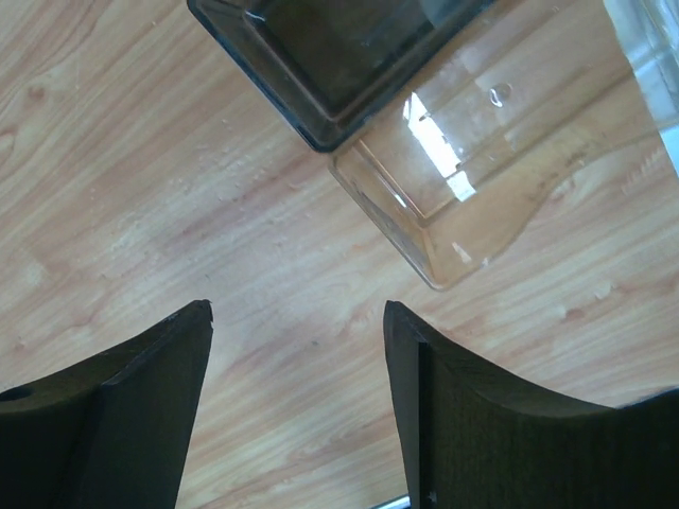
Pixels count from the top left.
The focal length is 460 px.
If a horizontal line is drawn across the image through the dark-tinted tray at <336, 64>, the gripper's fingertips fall below it.
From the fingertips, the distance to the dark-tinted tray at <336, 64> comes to 14 centimetres.
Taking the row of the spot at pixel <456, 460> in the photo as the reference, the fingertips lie above it.
